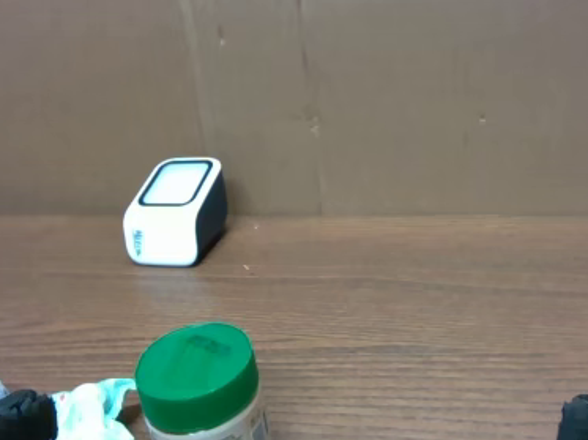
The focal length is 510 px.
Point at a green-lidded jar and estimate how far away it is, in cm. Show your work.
Position in the image: (197, 369)
Edge pixels: (148, 426), (262, 403)
Span in pixels = √((262 - 148)² + (426 - 403)²) = 116 px
Physical span ≈ 6.1 cm
Distance from the camera = focal length · physical span / span in pixels = 510 · 6.1 / 116 = 26.8 cm
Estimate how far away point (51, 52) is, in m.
0.67
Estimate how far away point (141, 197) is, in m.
0.58
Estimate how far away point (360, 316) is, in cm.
44.7
